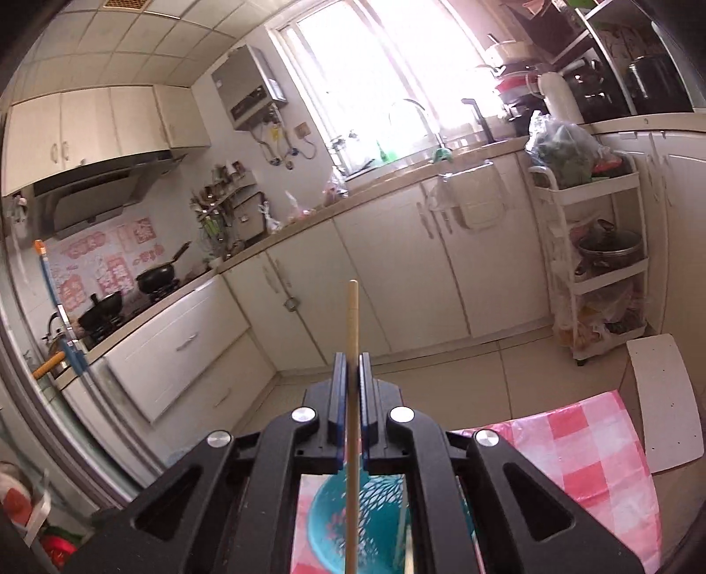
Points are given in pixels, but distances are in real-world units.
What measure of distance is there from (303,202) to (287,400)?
3.750ft

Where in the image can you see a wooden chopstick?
(352, 336)

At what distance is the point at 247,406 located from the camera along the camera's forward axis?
1302mm

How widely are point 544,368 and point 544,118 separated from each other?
2.765 ft

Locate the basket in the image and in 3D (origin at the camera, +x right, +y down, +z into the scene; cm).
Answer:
(336, 526), at (-1.4, 19.0, 16.4)

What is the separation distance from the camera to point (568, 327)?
0.71 metres

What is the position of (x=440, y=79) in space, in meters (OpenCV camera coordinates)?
(0.492, -1.213, 1.105)

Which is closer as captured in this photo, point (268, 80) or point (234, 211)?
point (268, 80)

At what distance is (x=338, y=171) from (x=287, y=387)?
1217mm

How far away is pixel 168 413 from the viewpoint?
866mm

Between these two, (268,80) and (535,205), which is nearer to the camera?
(535,205)

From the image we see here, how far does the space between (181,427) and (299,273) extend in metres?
0.89

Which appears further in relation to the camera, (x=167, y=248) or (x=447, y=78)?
(x=167, y=248)

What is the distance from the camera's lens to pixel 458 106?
1.15m

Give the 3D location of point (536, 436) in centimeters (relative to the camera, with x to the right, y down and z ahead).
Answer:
(24.3, 18.7, 26.2)

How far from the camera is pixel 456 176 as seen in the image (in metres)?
0.71

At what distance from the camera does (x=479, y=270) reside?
3.111ft

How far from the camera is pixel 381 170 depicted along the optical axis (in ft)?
4.67

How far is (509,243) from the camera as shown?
0.86 m

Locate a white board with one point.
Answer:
[662,398]
